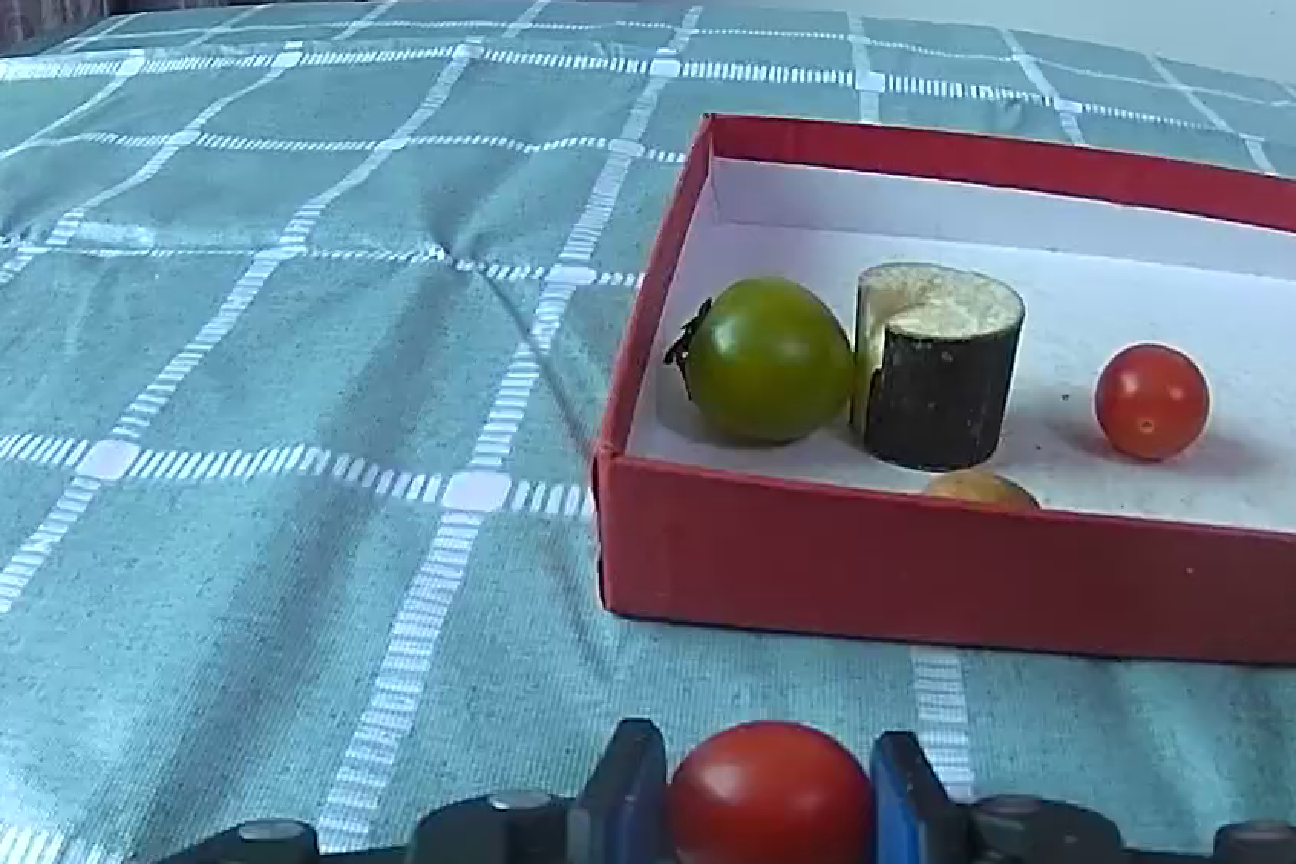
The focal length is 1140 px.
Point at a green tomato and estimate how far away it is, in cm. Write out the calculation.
Location: (762, 353)
Edge pixels: (718, 294), (814, 431)
Span in pixels = sqrt((814 - 718)**2 + (431 - 294)**2) = 167 px
Actual span ~ 3.5 cm
Depth = focal length * actual span / span in pixels = 1140 * 3.5 / 167 = 23.9 cm
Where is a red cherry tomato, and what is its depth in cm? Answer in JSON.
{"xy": [771, 809], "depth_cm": 14.1}
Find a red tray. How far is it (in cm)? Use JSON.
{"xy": [1289, 540], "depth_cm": 18.1}
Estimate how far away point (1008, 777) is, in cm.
18.0
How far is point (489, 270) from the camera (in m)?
0.32
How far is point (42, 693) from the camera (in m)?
0.17
